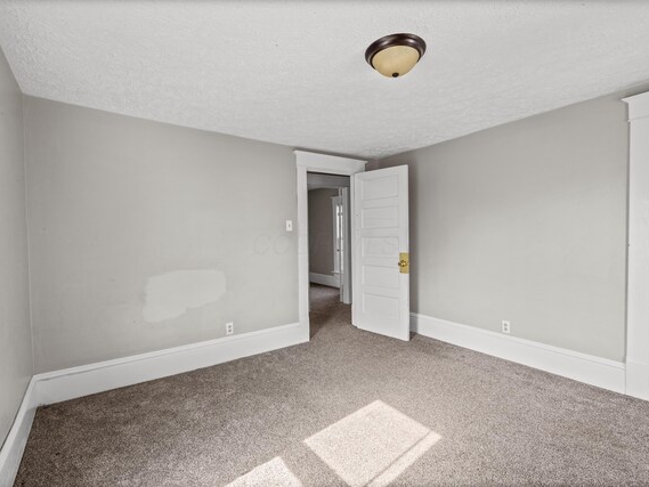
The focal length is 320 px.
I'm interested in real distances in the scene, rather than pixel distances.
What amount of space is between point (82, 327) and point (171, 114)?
192 centimetres

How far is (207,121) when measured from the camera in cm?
292

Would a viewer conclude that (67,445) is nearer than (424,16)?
No

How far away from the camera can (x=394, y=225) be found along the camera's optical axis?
12.7 feet

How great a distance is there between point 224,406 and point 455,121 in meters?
3.17

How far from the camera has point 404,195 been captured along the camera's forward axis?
3744mm

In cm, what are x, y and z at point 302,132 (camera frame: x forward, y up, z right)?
(326, 113, -22)

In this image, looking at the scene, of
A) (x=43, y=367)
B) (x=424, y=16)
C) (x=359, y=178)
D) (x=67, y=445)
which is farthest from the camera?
(x=359, y=178)

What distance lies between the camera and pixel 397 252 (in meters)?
3.85

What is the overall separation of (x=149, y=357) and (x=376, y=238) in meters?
2.78

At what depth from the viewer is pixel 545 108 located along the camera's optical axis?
2.76 meters

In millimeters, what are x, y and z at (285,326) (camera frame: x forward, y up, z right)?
(3714, -971, -453)

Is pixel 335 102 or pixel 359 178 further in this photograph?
pixel 359 178

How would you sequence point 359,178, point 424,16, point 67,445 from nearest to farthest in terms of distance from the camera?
1. point 424,16
2. point 67,445
3. point 359,178

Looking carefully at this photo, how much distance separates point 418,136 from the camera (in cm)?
347

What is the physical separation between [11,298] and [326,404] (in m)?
2.14

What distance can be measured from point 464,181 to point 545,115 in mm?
925

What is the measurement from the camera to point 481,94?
2.42 meters

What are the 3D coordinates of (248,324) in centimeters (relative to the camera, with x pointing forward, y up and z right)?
(347, -88, -83)

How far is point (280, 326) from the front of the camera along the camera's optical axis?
3.69 metres

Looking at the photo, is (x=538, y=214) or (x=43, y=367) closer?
(x=43, y=367)

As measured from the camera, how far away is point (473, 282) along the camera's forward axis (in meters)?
3.48

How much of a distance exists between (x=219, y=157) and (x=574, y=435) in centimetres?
359
